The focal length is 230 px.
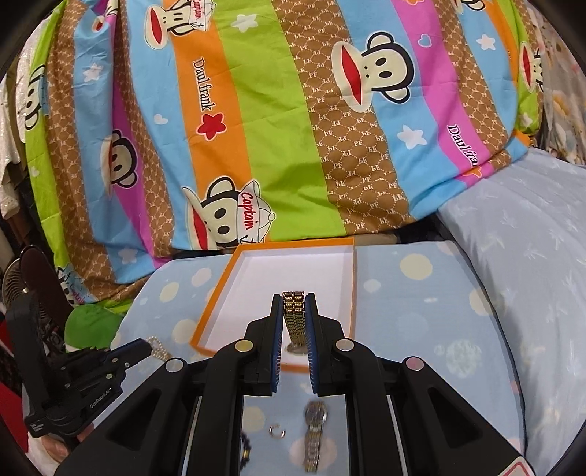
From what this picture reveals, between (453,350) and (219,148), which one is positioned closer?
(453,350)

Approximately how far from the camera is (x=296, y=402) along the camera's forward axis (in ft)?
0.686

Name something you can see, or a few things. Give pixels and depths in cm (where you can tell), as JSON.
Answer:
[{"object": "blue spotted cloth", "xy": [421, 311], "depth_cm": 25.0}, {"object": "striped cartoon blanket", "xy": [293, 128], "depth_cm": 42.2}, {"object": "pearls", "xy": [158, 348]}, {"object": "gold link watch", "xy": [295, 320], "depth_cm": 12.1}, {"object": "small hoop earring", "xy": [277, 432]}, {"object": "dark bead bracelet", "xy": [246, 449]}]

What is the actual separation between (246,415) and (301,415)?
64mm

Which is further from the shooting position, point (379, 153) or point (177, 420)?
point (379, 153)

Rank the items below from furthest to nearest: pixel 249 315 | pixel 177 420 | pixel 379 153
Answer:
pixel 379 153
pixel 249 315
pixel 177 420

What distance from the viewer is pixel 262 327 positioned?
0.282ft

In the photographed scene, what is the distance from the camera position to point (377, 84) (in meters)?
0.378

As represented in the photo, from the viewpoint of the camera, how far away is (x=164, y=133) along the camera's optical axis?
42.1 cm

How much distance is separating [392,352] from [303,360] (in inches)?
4.20

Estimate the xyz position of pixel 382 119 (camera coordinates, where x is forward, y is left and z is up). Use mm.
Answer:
(400, -187, 266)

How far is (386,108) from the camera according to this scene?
39.4cm

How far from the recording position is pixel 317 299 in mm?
314

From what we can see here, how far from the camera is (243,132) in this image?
44.3 centimetres

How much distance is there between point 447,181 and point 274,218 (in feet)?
1.203

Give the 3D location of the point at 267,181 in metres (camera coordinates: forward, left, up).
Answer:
(0.454, 0.056, 0.133)

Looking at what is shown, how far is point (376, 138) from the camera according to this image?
0.396 meters

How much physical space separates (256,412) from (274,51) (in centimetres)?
64.7
